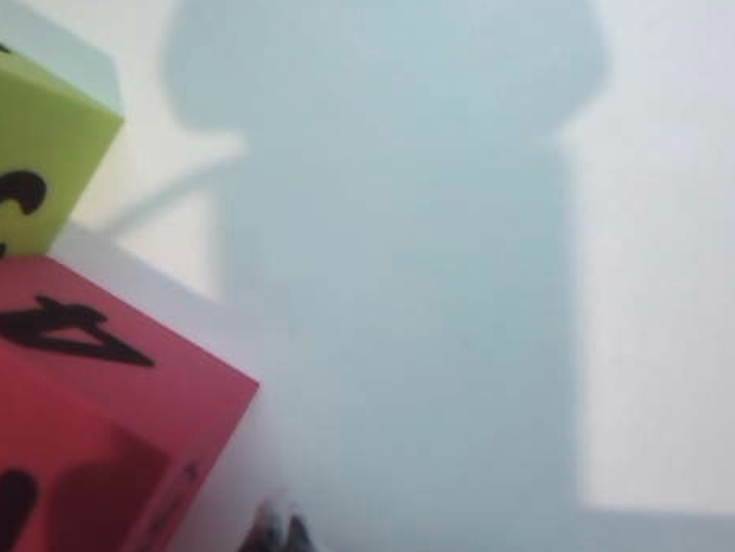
Question: how far point 564,514 from point 157,124
(A) 10.9 cm
(B) 43.6 cm
(C) 5.4 cm
(D) 21.8 cm
Answer: (A) 10.9 cm

Question: distance camera point 157,124
(A) 9.3 cm
(B) 14.3 cm
Answer: (B) 14.3 cm

Question: How far into the scene is point 556,344, counting from the camera?
(A) 8.6 cm
(B) 22.4 cm
(C) 13.9 cm
(D) 36.2 cm
Answer: (C) 13.9 cm

Question: How far does the camera sit from point 564,514?
(A) 3.3 cm
(B) 6.8 cm
(C) 14.0 cm
Answer: (C) 14.0 cm

